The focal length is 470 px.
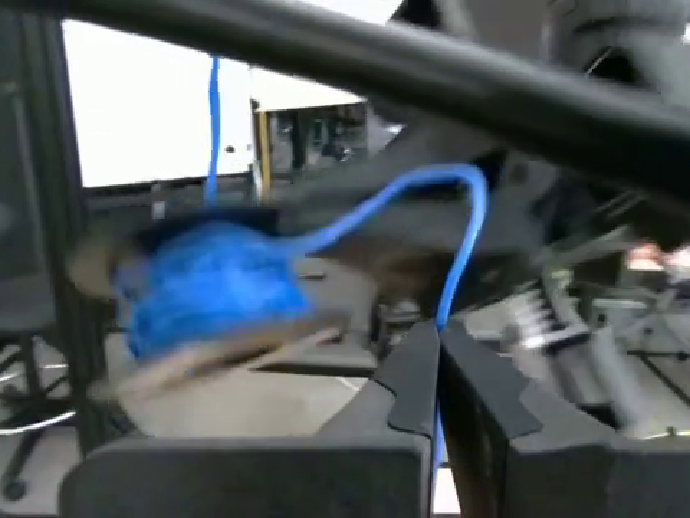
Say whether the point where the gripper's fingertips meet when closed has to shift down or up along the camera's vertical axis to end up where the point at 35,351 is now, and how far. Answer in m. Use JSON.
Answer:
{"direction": "down", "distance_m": 0.344}

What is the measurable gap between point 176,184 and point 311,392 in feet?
5.00

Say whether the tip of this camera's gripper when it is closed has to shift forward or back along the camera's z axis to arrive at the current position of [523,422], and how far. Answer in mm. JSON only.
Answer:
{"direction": "back", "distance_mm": 49}

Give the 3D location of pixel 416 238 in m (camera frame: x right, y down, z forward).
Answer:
(0.023, -0.007, 0.144)

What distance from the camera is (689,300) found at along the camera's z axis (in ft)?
9.82

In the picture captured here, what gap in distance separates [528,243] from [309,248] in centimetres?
7.4

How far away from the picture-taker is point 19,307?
1.78 meters

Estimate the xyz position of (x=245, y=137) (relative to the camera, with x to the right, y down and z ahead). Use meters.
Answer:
(-0.636, -0.785, 3.076)

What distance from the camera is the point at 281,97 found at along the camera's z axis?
10.466 ft

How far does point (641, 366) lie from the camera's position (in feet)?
8.93

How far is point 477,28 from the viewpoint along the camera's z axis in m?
0.17

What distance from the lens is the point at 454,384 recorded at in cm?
8.0

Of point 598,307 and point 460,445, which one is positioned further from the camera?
point 598,307

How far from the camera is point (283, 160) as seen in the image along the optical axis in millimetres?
3608

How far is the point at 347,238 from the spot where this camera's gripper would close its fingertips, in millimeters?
43

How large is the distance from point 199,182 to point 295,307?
10.179 feet

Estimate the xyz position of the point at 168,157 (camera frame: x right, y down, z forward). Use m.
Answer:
(-1.024, -0.595, 2.836)

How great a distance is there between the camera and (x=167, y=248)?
0.405ft

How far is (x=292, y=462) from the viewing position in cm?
3.5

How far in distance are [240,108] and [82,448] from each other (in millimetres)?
2715

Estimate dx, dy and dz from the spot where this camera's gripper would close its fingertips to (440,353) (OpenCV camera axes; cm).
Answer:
(-0.4, -0.1, -2.2)

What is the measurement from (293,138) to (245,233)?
3586 mm

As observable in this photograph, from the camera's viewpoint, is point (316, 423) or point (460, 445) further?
point (316, 423)

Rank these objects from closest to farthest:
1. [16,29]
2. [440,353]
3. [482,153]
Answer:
1. [440,353]
2. [482,153]
3. [16,29]

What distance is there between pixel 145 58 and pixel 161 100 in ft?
0.73

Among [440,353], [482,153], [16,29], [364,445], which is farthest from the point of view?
[16,29]

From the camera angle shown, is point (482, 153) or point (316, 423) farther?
point (316, 423)
